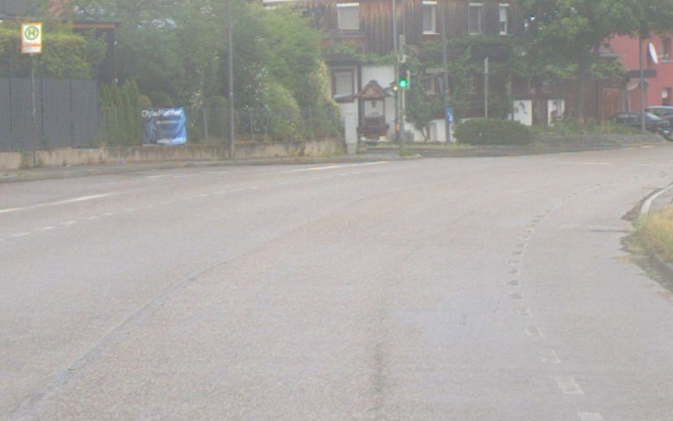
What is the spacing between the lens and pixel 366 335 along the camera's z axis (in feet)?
66.0

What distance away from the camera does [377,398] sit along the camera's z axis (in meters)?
15.5

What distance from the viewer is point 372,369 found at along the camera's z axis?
56.8 feet

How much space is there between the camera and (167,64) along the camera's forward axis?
78451 mm

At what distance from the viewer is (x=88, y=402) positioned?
49.7ft

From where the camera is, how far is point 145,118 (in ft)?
245

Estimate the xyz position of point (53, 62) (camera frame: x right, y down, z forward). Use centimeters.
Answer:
(-648, -337, 6649)

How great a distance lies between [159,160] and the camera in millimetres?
68497

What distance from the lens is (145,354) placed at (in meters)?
18.2

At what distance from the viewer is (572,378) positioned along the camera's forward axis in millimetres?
16855
